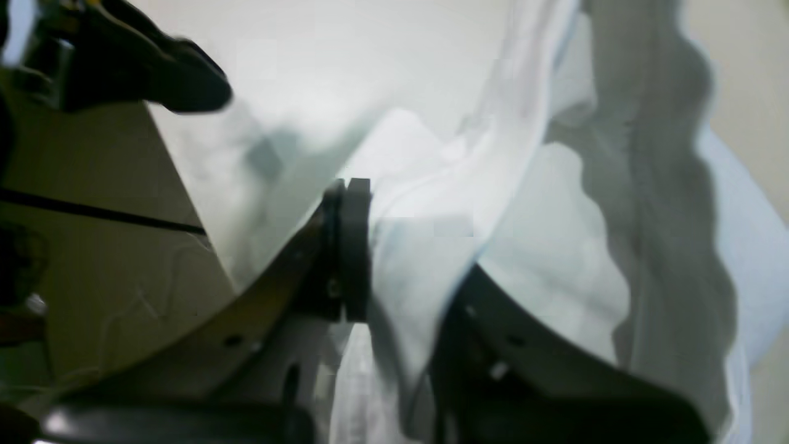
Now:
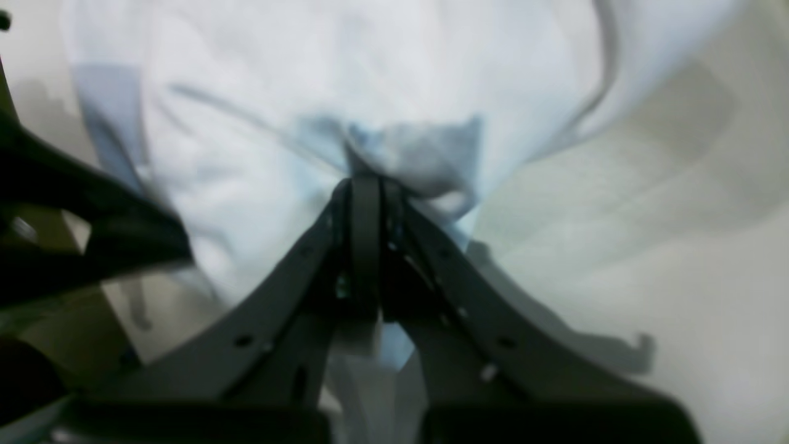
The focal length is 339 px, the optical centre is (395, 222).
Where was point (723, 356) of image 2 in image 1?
[772, 367]
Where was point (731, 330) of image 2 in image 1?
[773, 348]
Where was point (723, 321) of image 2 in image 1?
[767, 342]
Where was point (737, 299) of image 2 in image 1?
[773, 327]
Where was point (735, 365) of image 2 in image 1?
[782, 373]
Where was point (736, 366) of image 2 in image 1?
[782, 374]
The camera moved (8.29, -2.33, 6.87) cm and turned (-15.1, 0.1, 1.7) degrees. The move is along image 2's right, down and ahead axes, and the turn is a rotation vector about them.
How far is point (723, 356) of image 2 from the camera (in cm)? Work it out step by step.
In image 1: (772, 367)
Lens distortion: too large to triangulate
Estimated depth: about 11.2 cm
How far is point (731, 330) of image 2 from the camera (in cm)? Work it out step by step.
In image 1: (773, 348)
Lens distortion: too large to triangulate
Estimated depth: about 11.1 cm
